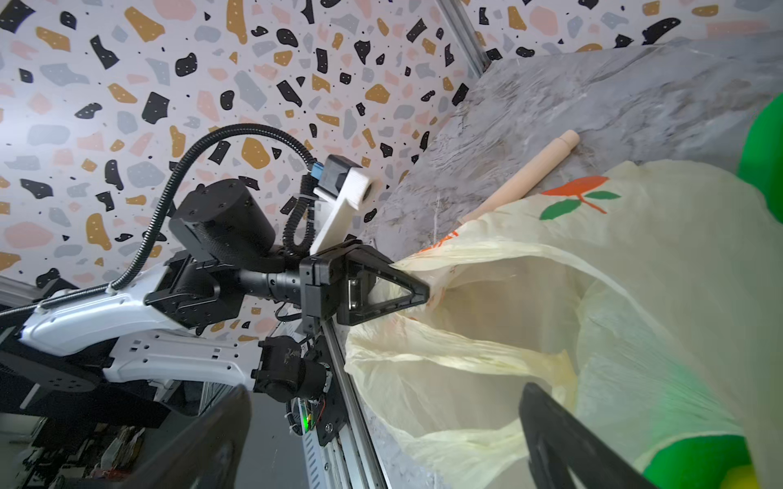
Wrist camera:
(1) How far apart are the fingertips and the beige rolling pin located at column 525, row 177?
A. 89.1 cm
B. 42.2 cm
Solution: B
